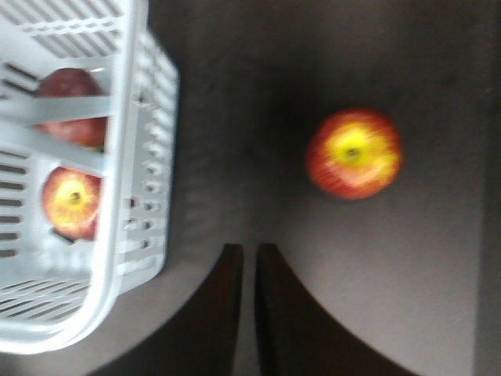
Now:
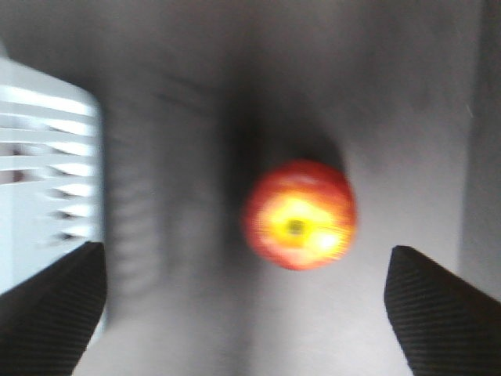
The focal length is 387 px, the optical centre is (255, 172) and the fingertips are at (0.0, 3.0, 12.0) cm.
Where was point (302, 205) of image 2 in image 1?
[361, 133]
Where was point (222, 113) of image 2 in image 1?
[284, 86]
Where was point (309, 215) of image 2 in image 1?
[366, 140]
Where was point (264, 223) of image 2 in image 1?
[328, 149]
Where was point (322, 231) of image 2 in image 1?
[376, 155]
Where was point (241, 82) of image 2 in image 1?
[301, 63]
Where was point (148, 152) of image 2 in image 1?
[215, 115]
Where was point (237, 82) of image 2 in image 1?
[298, 63]
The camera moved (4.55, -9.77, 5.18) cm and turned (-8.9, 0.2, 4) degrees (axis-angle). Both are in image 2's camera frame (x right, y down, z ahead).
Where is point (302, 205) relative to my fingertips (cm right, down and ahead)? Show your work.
Same point in image 1: (361, 133)
Lens distortion: small
With the camera's turn undone = (361, 133) rotated by (8.9, -0.2, -4) degrees = (357, 63)
Parallax in y = 63 − 205 = -142 px
Pixels from centre = 63 − 172 = -109 px
Depth = (focal length × move down − pixels from centre × move ahead) ÷ parallax = (387 × (-9.77) − (-109) × 5.18) ÷ (-142) = (-3780.99 − (-564.62)) ÷ (-142) = -3216.37 ÷ (-142) = 22.7 cm
Right of the camera = (x − centre x) × depth ÷ focal length = (302 − 255) × 22.7 ÷ 387 = 2.8 cm
Down from the camera = (y − centre y) × depth ÷ focal length = (205 − 172) × 22.7 ÷ 387 = 1.9 cm
From the fingertips = (right, down, depth) − fingertips = (2.8, 1.9, 22.7) − (0.0, 3.0, 12.0) = (2.8, -1.1, 10.7) cm
Between the fingers? no
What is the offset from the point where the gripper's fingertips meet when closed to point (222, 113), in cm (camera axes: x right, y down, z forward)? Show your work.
Same point in image 1: (284, 86)
Lens distortion: small
With the camera's turn undone = (284, 86) rotated by (8.9, -0.2, -4) degrees = (275, 18)
Parallax in y = 18 − 113 = -95 px
Pixels from centre = 18 − 172 = -154 px
Depth = (focal length × move down − pixels from centre × move ahead) ÷ parallax = (387 × (-9.77) − (-154) × 5.18) ÷ (-95) = (-3780.99 − (-797.72)) ÷ (-95) = -2983.27 ÷ (-95) = 31.4 cm
Right of the camera = (x − centre x) × depth ÷ focal length = (222 − 255) × 31.4 ÷ 387 = -2.7 cm
Down from the camera = (y − centre y) × depth ÷ focal length = (113 − 172) × 31.4 ÷ 387 = -4.8 cm
From the fingertips = (right, down, depth) − fingertips = (-2.7, -4.8, 31.4) − (0.0, 3.0, 12.0) = (-2.7, -7.8, 19.4) cm
Between the fingers? no
